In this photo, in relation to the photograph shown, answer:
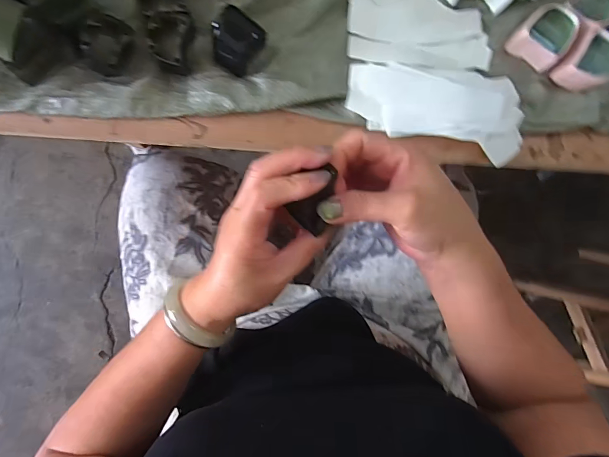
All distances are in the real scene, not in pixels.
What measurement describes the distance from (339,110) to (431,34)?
0.397ft

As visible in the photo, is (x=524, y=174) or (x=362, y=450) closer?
(x=362, y=450)

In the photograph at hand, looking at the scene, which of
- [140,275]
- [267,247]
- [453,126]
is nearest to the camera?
[267,247]

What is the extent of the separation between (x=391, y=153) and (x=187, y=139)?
207 millimetres

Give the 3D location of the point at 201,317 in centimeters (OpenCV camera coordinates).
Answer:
(-8.4, 7.2, 28.7)

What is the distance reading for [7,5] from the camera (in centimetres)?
26.2

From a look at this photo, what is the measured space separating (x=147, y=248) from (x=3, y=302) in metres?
0.817

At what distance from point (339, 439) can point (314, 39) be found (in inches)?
15.10

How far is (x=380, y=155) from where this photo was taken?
0.257m

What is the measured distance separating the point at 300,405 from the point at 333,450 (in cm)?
4.6

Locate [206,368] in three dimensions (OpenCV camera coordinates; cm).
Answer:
(-11.2, 16.1, 40.4)

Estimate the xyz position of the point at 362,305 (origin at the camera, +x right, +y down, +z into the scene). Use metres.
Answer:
(0.079, 0.105, 0.494)

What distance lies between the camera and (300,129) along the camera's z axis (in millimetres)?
368

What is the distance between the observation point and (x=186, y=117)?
348 mm

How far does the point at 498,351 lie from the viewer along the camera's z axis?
322 mm

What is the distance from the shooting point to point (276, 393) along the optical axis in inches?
13.46

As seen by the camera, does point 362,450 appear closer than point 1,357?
Yes

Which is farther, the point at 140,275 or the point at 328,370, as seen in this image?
the point at 140,275

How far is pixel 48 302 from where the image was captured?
981 millimetres

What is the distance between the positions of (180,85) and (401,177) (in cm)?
23.6

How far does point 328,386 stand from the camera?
1.123ft

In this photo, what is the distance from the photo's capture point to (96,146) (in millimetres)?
997

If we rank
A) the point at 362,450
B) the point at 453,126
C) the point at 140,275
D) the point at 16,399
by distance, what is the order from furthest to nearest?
the point at 16,399
the point at 140,275
the point at 453,126
the point at 362,450
